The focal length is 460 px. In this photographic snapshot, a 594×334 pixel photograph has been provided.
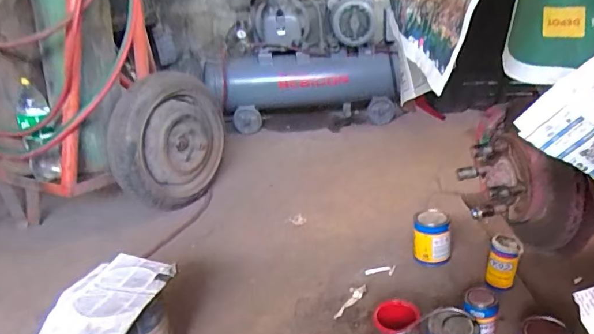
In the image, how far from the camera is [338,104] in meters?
2.640

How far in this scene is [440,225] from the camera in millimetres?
1269

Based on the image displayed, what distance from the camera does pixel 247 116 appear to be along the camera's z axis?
8.367 ft

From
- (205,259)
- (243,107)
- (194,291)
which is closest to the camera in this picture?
(194,291)

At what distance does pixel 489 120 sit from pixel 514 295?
2.107 ft

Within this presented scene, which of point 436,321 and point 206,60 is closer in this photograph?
point 436,321

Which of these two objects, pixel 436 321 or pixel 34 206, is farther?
pixel 34 206

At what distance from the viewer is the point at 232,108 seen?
2.641m

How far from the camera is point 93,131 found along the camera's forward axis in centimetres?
171.5

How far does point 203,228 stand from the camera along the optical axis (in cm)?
164.2

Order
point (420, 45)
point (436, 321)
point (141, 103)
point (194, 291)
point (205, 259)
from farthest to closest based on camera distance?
point (141, 103)
point (205, 259)
point (194, 291)
point (436, 321)
point (420, 45)

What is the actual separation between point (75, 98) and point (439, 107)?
1179 mm

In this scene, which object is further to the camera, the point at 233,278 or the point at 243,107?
the point at 243,107

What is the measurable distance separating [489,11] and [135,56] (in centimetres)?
162.4

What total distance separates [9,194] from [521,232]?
5.995 ft

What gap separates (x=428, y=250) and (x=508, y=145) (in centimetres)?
67.4

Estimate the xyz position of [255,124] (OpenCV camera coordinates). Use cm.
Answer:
(-21.8, -22.9, 261.8)

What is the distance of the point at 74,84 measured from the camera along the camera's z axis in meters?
1.577

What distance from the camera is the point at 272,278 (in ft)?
4.389

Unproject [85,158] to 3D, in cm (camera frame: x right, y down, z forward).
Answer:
(-75.7, -2.7, 177.1)

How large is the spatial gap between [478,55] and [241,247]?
93.4 centimetres

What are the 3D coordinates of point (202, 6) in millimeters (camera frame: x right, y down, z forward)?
(-524, -914, 2762)

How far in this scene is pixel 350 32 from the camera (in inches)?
92.31
